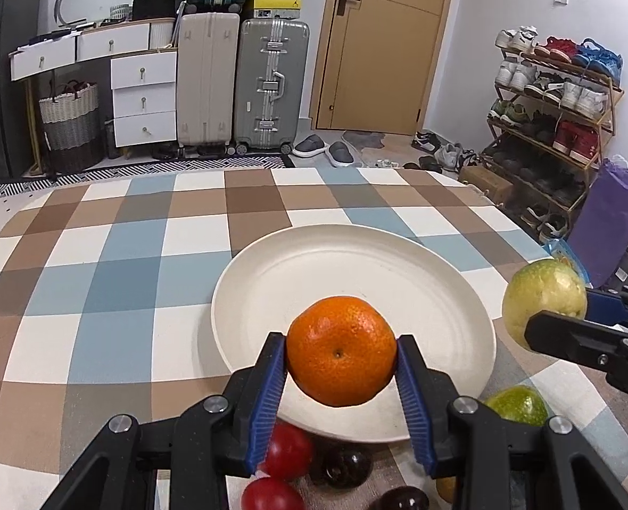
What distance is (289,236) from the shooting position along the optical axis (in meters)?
0.31

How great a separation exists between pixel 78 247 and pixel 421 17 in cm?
276.0

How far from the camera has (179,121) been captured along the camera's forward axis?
5.176 ft

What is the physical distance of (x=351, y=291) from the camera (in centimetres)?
29.1

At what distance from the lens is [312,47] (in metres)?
2.02

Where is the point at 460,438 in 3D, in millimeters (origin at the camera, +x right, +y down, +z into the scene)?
(32, 41, 59)

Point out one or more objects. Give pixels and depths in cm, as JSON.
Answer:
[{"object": "door", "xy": [387, 25], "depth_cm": 200.8}, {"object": "shoe rack", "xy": [552, 99], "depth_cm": 118.4}, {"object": "plate", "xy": [297, 275], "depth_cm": 29.9}, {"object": "desk", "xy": [100, 264], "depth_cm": 28.4}]

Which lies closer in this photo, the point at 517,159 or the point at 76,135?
the point at 76,135

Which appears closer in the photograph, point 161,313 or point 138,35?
point 161,313

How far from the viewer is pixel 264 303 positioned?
26.8 cm

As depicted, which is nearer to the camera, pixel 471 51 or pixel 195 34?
pixel 195 34

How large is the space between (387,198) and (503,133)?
179.2 cm

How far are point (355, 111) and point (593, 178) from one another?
180.8cm

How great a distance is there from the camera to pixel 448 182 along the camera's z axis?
0.57 metres

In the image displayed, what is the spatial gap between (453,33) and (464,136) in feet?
3.13

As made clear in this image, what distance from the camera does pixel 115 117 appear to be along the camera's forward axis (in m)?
1.47

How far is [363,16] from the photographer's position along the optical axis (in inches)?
76.03

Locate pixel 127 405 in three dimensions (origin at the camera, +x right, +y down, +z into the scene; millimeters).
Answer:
(-129, 101, 180)
